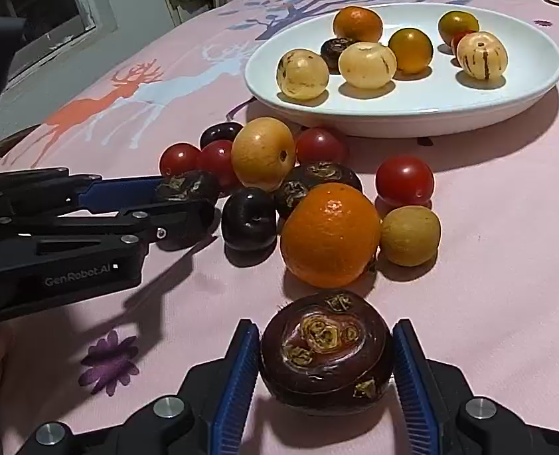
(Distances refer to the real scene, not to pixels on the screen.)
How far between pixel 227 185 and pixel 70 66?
1.39 metres

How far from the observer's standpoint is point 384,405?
130mm

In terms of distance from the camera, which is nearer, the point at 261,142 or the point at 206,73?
the point at 261,142

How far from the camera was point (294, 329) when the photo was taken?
118mm

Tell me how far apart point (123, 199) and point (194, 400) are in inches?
6.57

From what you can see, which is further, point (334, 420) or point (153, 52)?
point (153, 52)

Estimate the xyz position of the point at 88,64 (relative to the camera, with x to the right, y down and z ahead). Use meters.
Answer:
(-0.733, -0.601, 1.336)

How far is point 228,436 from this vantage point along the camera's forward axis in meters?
0.08

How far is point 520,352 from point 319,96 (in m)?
0.24

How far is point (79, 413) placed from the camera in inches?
6.03

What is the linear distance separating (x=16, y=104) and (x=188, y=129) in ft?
3.90

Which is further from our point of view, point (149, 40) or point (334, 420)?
point (149, 40)

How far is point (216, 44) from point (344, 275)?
1.492ft

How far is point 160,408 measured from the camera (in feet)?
0.25

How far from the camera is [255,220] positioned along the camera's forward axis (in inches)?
7.80

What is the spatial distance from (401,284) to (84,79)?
1526 millimetres

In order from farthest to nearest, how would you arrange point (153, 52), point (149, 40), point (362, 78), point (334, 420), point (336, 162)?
point (149, 40), point (153, 52), point (362, 78), point (336, 162), point (334, 420)

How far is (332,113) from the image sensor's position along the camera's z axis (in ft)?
0.74

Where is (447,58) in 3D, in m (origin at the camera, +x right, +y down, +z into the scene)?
(0.146, -0.151, 0.319)

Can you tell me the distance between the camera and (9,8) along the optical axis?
1.14m

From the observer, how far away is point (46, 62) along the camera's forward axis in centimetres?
119.6

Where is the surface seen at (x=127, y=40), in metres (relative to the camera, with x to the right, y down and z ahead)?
(-0.626, -0.734, 1.435)

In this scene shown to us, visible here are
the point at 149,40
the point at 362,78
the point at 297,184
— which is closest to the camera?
the point at 297,184
